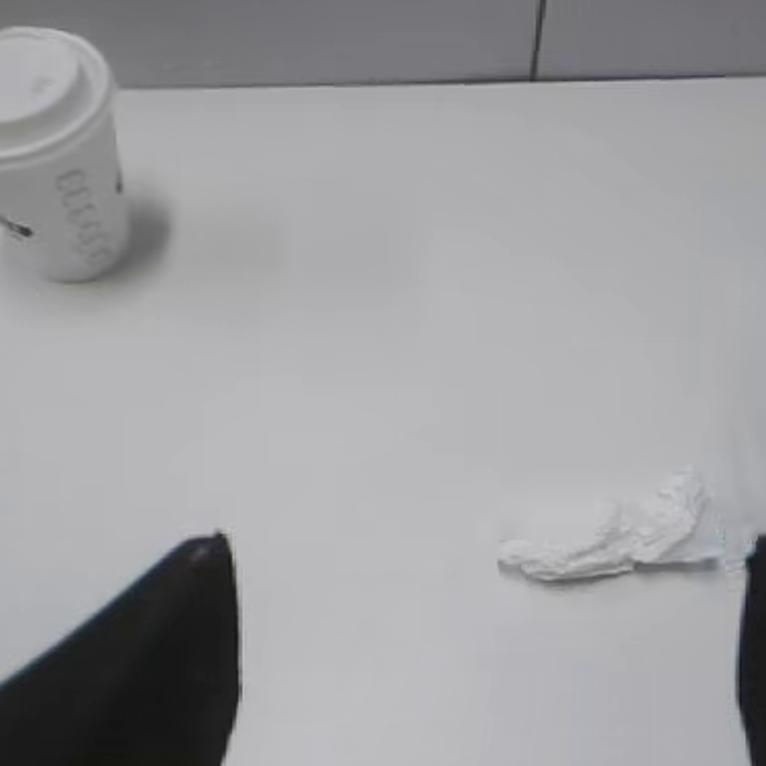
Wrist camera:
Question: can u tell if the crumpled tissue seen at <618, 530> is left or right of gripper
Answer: Right

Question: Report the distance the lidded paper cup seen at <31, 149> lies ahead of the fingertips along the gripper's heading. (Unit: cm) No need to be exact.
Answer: About 35 cm

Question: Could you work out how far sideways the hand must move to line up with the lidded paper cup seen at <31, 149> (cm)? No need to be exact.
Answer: 20 cm to the left

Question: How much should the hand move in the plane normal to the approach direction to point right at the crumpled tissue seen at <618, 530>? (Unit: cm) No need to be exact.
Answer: 6 cm to the right; 17 cm down

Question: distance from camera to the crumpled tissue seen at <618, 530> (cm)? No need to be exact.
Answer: About 46 cm

